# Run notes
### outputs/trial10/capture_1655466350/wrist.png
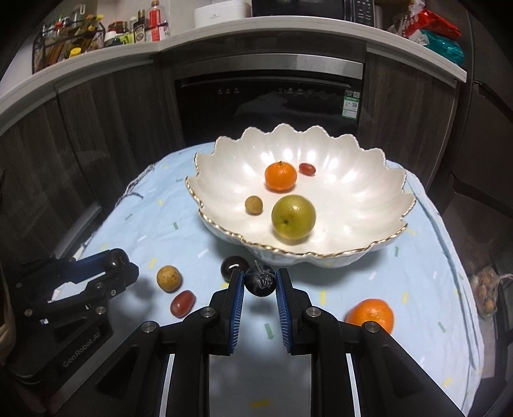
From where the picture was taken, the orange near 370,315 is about 0.124 metres away.
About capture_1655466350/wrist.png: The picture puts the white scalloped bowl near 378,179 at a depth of 0.247 metres.
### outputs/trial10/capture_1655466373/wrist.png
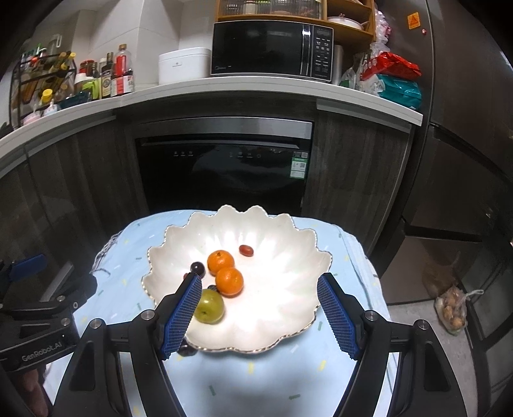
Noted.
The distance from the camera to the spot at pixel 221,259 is 0.311 metres.
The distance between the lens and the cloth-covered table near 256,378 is 0.192 metres.
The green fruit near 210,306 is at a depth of 0.235 metres.
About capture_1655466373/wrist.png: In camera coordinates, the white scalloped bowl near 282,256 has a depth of 0.356 metres.
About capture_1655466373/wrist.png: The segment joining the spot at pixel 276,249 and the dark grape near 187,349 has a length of 0.234 metres.
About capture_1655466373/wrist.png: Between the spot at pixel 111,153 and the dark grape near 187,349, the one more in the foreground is the dark grape near 187,349.
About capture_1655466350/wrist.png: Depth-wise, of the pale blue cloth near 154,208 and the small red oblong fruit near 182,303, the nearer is the small red oblong fruit.
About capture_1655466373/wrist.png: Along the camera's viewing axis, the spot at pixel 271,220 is 0.381 metres out.
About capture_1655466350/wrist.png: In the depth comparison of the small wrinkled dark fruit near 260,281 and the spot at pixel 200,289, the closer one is the small wrinkled dark fruit near 260,281.
